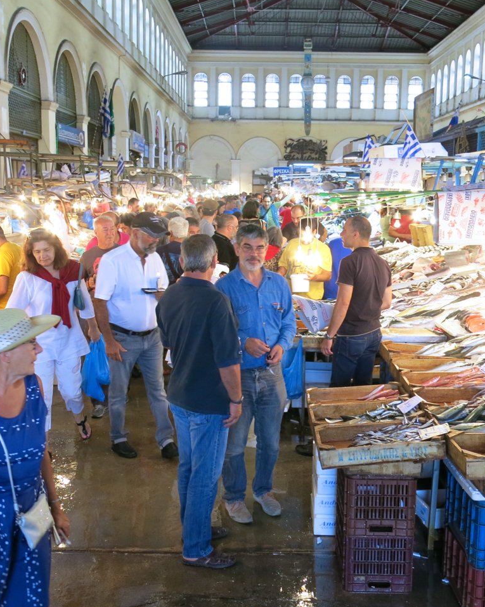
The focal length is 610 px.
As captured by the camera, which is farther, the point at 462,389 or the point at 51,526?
the point at 462,389

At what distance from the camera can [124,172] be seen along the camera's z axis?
1573 centimetres

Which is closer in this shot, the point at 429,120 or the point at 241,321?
the point at 241,321

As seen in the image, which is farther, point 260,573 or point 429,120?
point 429,120

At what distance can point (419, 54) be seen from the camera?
40680 millimetres

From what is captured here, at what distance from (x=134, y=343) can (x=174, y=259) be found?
1569mm

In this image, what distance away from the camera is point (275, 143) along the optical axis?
42.5m

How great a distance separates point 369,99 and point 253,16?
32.9ft

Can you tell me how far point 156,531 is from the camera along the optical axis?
12.7 feet

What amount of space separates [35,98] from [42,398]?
44.8ft

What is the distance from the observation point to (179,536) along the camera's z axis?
3813 millimetres

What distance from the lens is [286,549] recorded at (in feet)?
12.0

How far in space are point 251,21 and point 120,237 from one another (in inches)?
1371

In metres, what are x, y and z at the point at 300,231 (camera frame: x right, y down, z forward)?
(0.66, -0.81, 6.89)

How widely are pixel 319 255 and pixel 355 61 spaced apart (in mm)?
38981

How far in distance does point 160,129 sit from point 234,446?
97.4 feet

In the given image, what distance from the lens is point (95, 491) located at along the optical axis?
438 cm

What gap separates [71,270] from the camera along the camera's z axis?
468 cm

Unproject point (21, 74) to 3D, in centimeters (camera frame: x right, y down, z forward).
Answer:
(-483, -501, 1346)

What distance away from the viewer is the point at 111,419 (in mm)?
4987

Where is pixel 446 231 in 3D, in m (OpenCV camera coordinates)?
(1.71, -0.60, 5.13)

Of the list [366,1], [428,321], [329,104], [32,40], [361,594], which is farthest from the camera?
[329,104]

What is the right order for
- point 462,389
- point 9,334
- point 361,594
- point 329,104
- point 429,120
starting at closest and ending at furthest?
point 9,334, point 361,594, point 462,389, point 429,120, point 329,104
